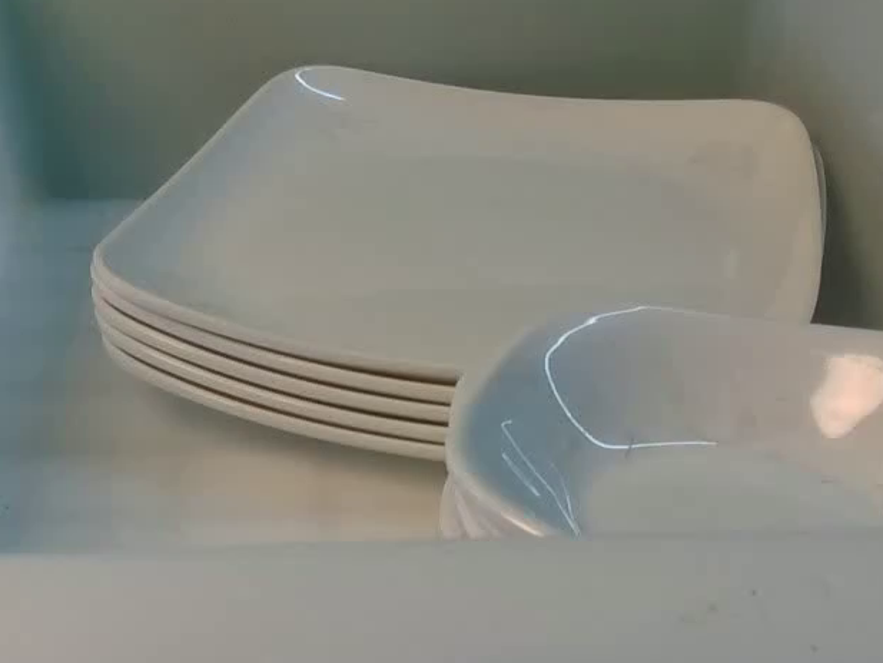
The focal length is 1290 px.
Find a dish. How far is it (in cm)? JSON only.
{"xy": [399, 218], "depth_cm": 47.9}
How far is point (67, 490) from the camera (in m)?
0.399
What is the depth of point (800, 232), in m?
0.458
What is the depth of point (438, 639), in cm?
14.0
